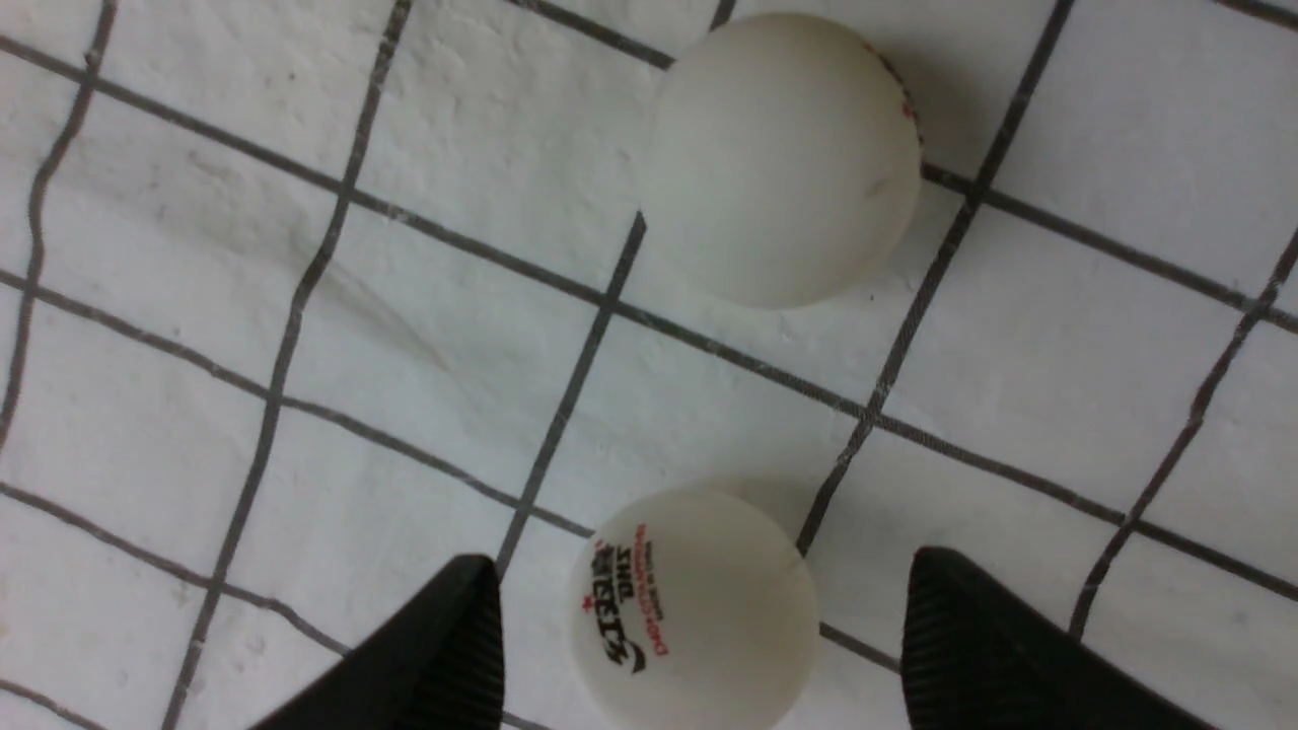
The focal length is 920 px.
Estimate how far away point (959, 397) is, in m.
0.153
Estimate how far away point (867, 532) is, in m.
0.159
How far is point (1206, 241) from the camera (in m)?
0.145
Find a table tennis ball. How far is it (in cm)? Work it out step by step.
Location: (777, 175)
Edges: (649, 130), (918, 193)
Size in the image = √((918 - 649)² + (193 - 130)²) = 276 px
True size ≈ 3.6 cm
Distance from the camera = focal length · true size / size in the image = 920 · 3.6 / 276 = 12.0 cm
